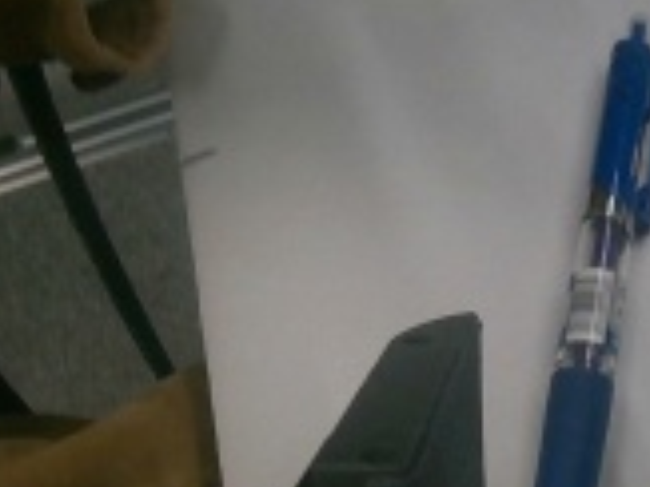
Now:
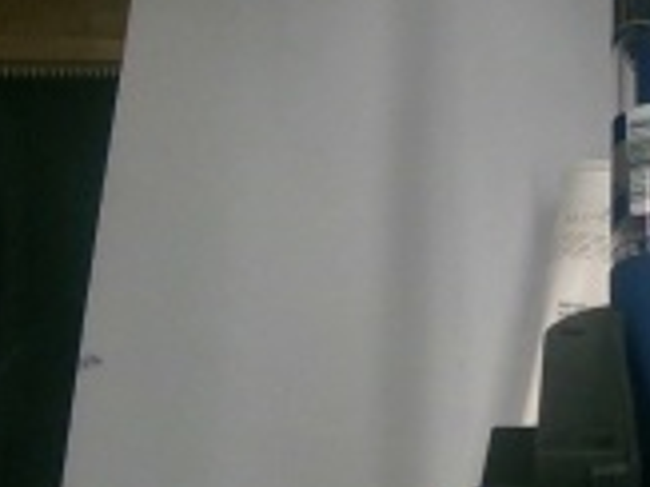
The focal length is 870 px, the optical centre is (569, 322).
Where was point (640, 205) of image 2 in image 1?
moved
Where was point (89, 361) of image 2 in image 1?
out of view
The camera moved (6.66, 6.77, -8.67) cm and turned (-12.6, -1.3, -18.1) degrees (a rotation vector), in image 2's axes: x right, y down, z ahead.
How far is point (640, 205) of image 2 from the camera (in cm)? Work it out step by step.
Same point in image 1: it moved, so can't triangulate
Depth ≈ 9.1 cm
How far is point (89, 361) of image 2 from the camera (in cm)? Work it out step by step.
Same point in image 1: out of view, so can't triangulate
Depth ≈ 22.1 cm
